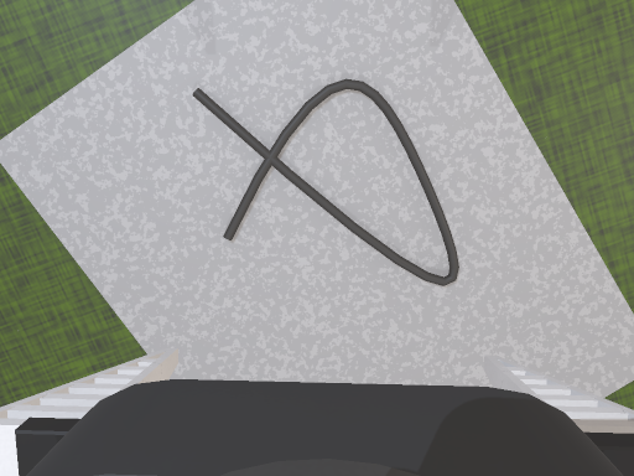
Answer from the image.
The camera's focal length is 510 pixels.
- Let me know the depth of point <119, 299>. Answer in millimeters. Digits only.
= 295
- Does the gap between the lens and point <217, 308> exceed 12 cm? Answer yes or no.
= yes
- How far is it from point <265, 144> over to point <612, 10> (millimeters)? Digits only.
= 200
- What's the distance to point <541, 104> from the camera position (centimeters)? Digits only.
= 28.1
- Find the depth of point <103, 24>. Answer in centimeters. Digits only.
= 26.9
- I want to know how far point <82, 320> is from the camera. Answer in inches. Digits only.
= 11.7
